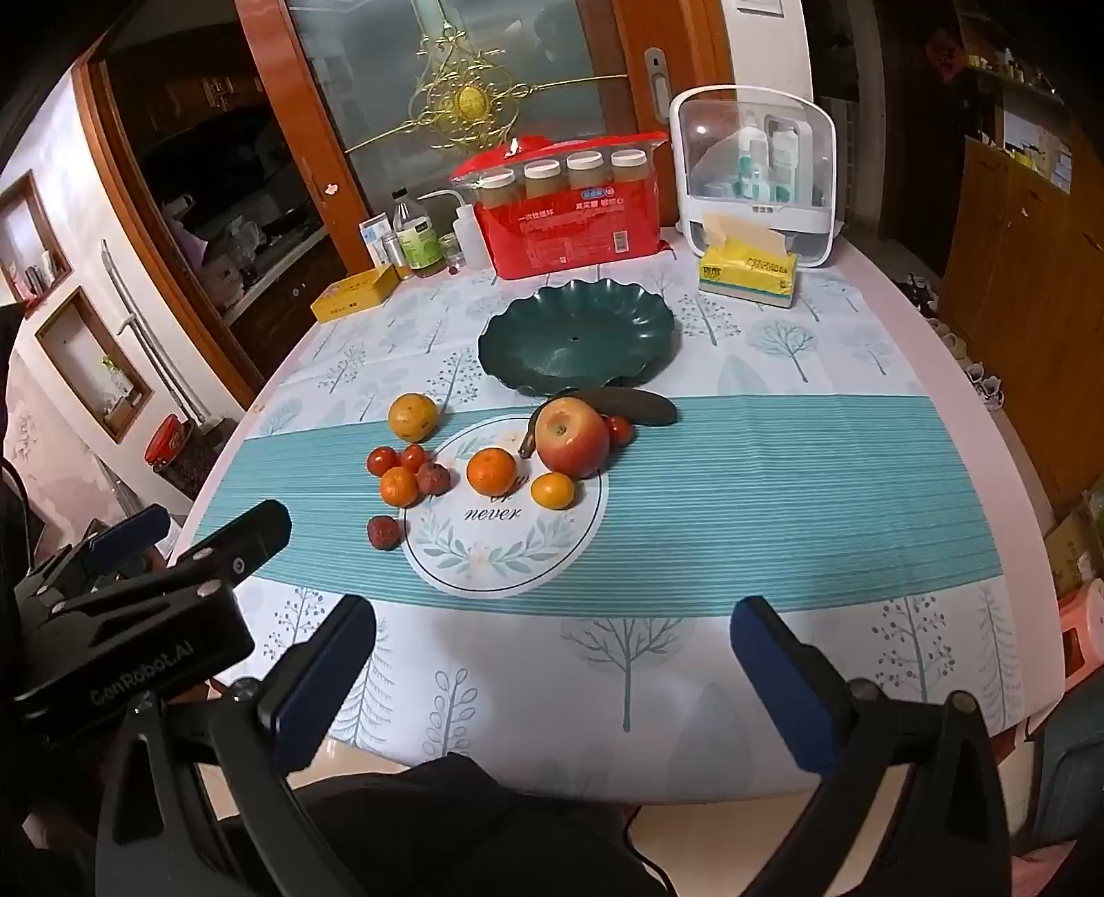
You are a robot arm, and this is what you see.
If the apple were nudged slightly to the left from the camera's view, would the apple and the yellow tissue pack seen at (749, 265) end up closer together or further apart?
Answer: further apart
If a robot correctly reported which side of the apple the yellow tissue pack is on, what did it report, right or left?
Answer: right
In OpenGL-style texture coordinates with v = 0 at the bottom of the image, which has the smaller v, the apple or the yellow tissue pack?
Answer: the apple
